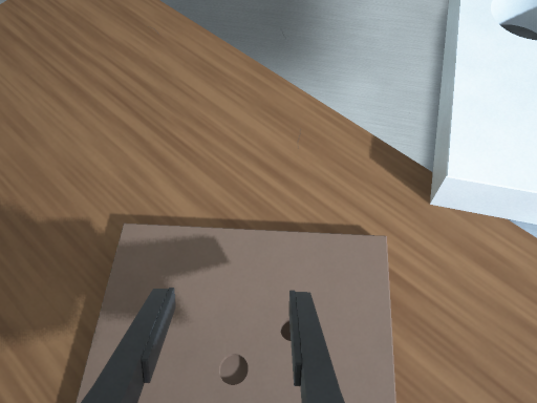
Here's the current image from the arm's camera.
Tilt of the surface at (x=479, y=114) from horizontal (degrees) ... 0 deg
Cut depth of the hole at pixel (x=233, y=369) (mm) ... 3 mm
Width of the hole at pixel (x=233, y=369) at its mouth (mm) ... 11 mm
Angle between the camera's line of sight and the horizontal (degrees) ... 61 deg
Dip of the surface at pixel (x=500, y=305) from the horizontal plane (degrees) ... 0 deg
